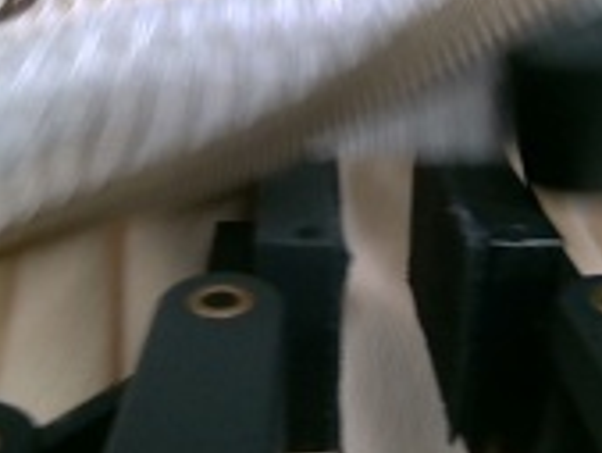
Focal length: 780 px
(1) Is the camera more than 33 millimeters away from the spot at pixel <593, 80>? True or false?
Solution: True
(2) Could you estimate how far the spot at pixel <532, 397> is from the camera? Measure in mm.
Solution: Maybe 77 millimeters.
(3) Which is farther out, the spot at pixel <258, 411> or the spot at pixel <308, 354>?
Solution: The spot at pixel <308, 354>.
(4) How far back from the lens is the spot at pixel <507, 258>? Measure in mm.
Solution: Its depth is about 75 millimeters.
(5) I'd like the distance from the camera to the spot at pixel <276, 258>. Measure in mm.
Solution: About 76 millimeters from the camera.
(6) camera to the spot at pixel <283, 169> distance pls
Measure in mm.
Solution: About 91 millimeters.
